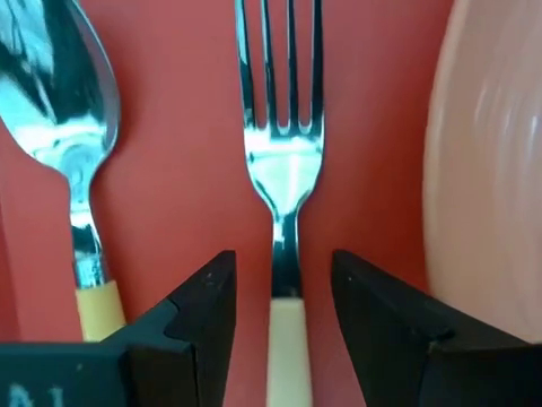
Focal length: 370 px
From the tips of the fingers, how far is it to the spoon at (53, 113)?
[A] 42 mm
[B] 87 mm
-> [B] 87 mm
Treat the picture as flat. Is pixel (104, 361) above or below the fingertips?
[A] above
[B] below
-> [B] below
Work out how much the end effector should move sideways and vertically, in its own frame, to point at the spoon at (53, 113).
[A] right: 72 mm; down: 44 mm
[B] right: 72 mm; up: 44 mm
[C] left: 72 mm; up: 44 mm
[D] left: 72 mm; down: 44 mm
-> [C] left: 72 mm; up: 44 mm
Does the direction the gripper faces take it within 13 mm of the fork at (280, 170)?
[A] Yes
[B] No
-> [B] No
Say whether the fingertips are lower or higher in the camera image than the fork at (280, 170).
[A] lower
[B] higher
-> [A] lower
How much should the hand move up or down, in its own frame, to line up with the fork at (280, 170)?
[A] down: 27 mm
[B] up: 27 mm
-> [B] up: 27 mm
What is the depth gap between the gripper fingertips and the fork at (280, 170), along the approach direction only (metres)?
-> 0.015 m
